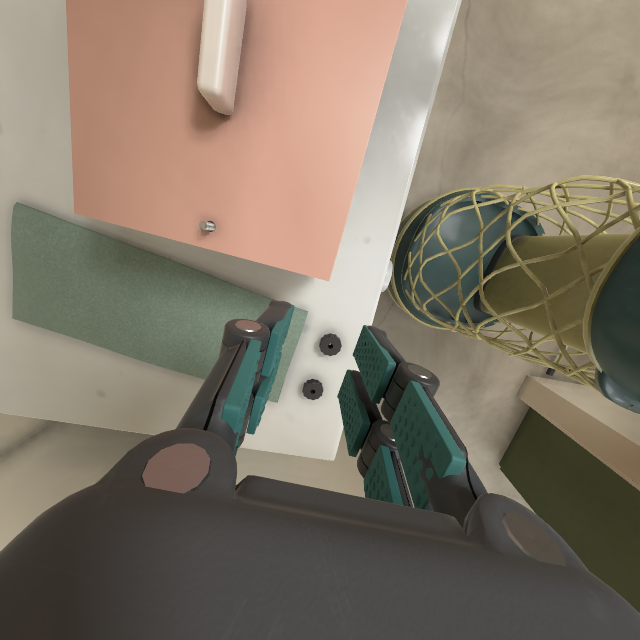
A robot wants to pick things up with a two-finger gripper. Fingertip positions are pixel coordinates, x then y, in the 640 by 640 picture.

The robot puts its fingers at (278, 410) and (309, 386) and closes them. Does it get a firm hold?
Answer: No

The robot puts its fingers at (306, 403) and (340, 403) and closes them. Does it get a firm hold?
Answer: No

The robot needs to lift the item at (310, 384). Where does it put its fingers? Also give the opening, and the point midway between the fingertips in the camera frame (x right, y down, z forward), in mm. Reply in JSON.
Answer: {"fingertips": [[295, 386], [331, 386]], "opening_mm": 50, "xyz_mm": [-9, 93, 335]}

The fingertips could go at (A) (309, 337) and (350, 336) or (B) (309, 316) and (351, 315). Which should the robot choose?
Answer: A

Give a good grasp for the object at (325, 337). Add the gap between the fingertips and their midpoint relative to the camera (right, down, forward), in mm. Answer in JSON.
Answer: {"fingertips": [[312, 344], [348, 339]], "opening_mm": 48, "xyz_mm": [13, 29, 314]}

